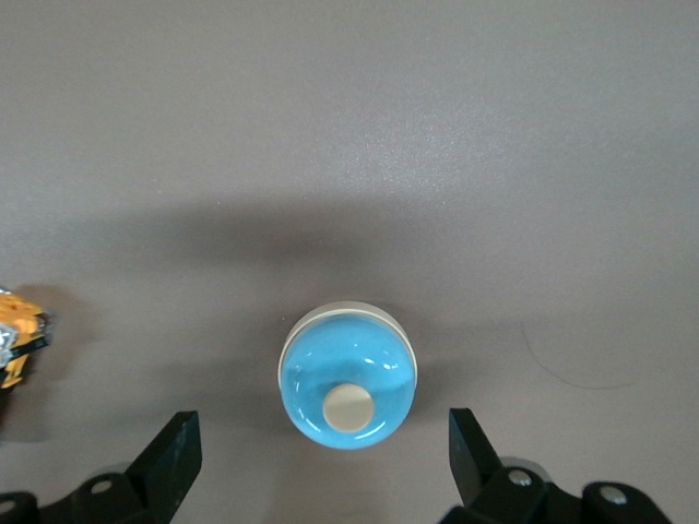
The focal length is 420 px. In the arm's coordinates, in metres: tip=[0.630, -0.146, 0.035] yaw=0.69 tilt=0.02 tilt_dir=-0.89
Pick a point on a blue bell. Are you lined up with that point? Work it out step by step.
Blue bell: at (351, 376)
Where the gripper would land: (324, 413)
Offset right in the picture ≈ 0.011 m
Offset up in the picture ≈ 0.013 m
Picture right, in the arm's axes = (cos(yaw), sin(yaw)) = (cos(0.69), sin(0.69)) = (0.771, 0.637)
Picture up, in the arm's axes = (-sin(yaw), cos(yaw)) = (-0.637, 0.771)
Move = offset right × picture right + offset up × picture up = 0.011 × (0.771, 0.637) + 0.013 × (-0.637, 0.771) = (0.000, 0.017) m
New position = tip + move = (0.630, -0.146) + (0.000, 0.017) = (0.630, -0.129) m
Length of the move = √(0.000² + 0.017²) = 0.017 m
Lined up (within 0.02 m)? 0.017 < 0.02, so yes
